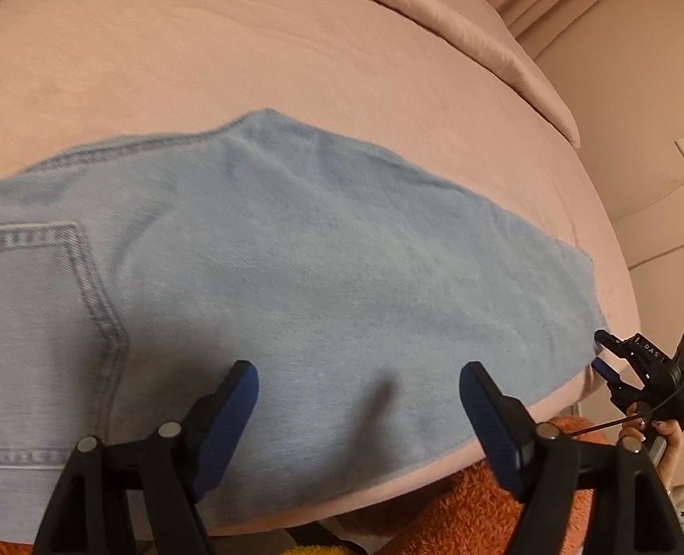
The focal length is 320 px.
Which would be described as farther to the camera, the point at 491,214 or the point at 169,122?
the point at 491,214

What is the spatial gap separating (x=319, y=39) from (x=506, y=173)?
10.05 inches

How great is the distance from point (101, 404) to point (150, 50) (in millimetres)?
236

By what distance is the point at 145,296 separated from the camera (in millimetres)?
109

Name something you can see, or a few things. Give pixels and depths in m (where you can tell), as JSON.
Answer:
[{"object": "rolled pink blanket", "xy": [439, 5]}, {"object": "pink bed", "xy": [257, 47], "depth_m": 0.211}, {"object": "orange fuzzy cloth", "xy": [465, 529], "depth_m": 0.194}]

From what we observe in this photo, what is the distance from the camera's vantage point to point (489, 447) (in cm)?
7.6

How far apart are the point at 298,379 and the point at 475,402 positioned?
0.07m

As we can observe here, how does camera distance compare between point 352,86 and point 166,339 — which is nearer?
point 166,339

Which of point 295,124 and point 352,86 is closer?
point 295,124

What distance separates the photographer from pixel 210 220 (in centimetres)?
13.4

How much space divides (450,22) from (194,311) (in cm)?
69.4

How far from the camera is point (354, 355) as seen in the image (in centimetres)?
14.3

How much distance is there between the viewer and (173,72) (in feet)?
0.53

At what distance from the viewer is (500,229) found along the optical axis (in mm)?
247

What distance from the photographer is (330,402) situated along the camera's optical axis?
129 millimetres

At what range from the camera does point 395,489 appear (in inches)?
5.06

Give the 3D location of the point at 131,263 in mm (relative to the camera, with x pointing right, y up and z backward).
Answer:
(-87, 6, -110)

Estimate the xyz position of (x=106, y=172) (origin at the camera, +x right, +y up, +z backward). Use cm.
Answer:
(-11.2, 4.9, -11.3)
